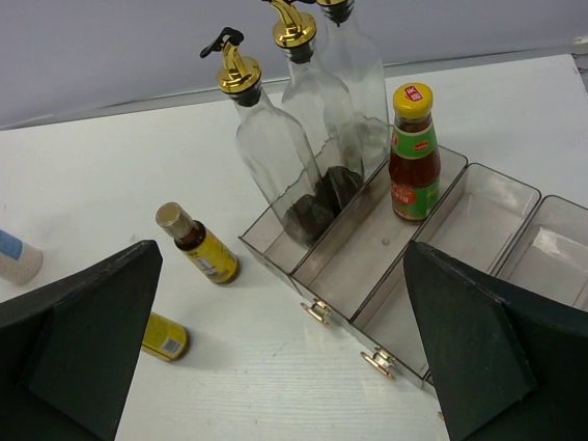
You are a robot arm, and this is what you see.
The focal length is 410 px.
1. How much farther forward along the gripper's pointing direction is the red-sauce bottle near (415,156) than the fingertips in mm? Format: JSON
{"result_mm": 193}
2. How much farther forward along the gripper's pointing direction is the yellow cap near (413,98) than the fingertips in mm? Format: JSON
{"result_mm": 201}
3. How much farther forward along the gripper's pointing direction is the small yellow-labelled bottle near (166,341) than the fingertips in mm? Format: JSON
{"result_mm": 82}
